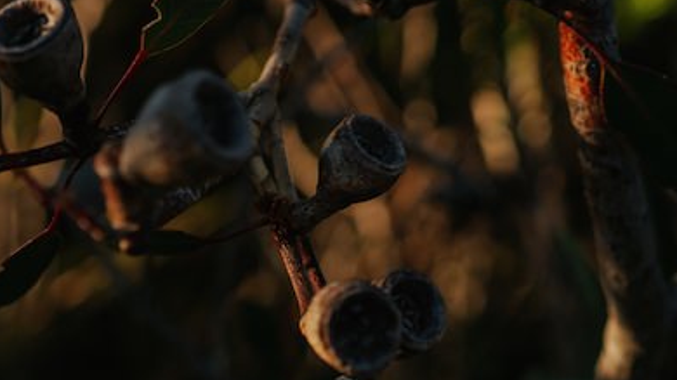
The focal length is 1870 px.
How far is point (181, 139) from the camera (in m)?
0.248
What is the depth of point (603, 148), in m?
0.342
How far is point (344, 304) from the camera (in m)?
0.266
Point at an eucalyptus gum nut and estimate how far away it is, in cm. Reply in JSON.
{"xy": [186, 134], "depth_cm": 24.8}
